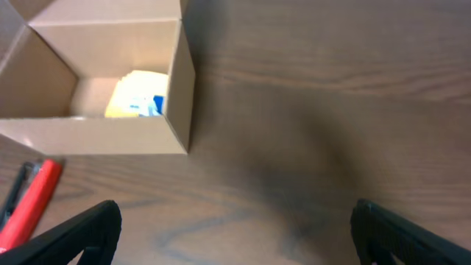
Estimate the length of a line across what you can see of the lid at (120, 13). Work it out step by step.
Actual size ≈ 19.7 cm
Edge pixels: (20, 13), (182, 13)
Apparent size = 182 - 20 = 162 px
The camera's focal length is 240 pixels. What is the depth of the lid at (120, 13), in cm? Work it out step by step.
Depth = focal length * actual size / apparent size = 240 * 19.7 / 162 = 29.2 cm
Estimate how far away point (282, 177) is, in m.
0.289
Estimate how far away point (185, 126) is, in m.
0.294
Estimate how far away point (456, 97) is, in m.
0.331
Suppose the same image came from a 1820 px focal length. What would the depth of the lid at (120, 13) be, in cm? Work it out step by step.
Depth = focal length * actual size / apparent size = 1820 * 19.7 / 162 = 221.3 cm
